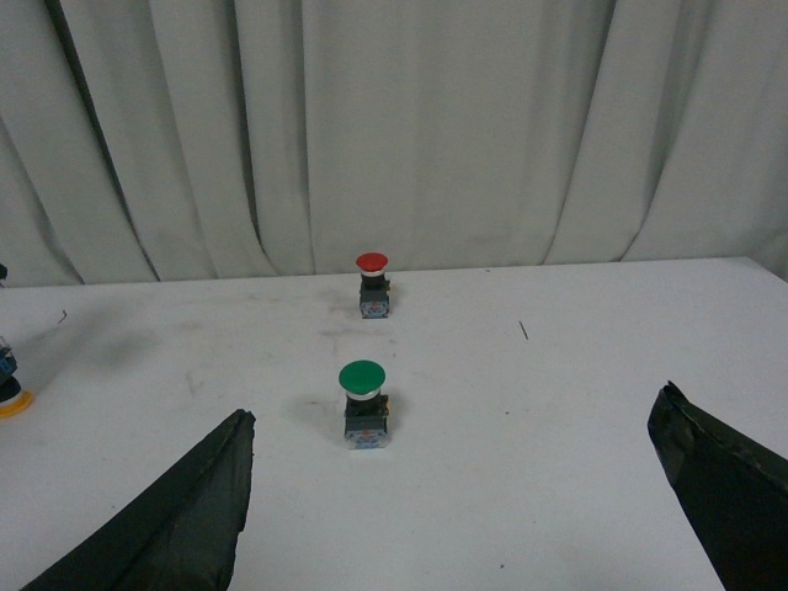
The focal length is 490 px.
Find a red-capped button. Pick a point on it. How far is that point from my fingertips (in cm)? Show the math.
Where the fingertips would meet: pixel (433, 411), depth ≈ 10.0 cm
Red-capped button: pixel (371, 261), depth ≈ 58.3 cm
Forward = object depth - fingertip depth = 58.3 - 10.0 = 48.3 cm
Right of the fingertips ≈ -3.6 cm
Down from the fingertips ≈ -7.0 cm
Distance = √(forward² + right² + down²) = √(48.3² + (-3.6)² + (-7.0)²) = 48.9 cm
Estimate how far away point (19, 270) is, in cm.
68.8
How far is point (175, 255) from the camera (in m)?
0.678
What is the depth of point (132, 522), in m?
0.068
